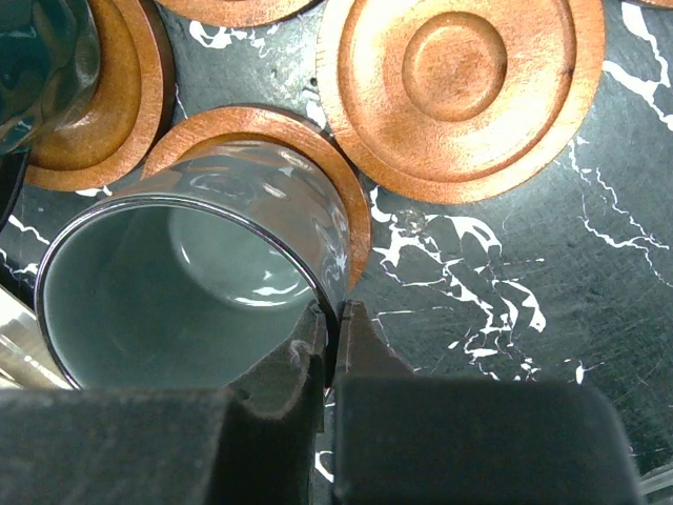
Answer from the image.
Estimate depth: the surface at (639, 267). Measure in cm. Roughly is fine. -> Roughly 21 cm from the viewpoint.
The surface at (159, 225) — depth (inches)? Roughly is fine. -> Looks like 7 in.
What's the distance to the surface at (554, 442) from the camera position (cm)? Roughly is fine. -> Maybe 3 cm.
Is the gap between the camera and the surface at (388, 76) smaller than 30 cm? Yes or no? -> Yes.
